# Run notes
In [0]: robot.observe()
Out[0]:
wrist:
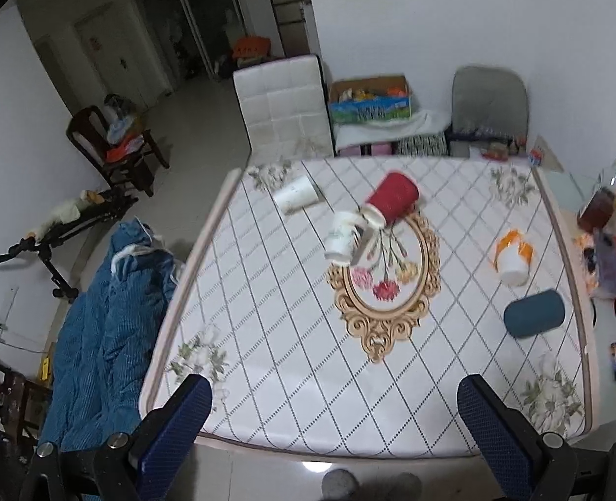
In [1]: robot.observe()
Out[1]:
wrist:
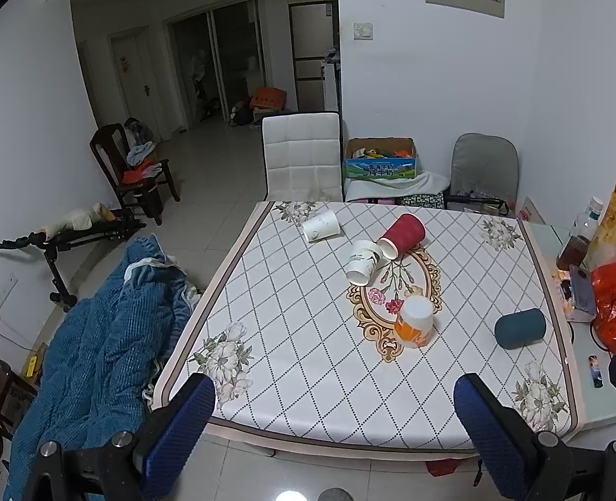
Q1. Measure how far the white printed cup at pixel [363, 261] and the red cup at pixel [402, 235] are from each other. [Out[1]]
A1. 0.136 metres

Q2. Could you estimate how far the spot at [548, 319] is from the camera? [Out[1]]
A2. 0.580 metres

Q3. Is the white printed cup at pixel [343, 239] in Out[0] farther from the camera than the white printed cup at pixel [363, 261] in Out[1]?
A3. nope

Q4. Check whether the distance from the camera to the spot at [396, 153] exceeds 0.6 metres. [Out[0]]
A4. yep

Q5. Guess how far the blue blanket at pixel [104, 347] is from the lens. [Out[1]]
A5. 0.929 metres

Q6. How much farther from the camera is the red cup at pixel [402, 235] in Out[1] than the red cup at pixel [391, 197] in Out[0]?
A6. 0.136 metres

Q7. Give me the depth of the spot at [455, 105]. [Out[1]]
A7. 1.341 metres

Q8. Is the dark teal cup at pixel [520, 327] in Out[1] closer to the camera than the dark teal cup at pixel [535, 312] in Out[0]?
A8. nope

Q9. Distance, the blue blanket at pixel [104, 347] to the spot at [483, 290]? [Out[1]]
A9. 1.315 metres

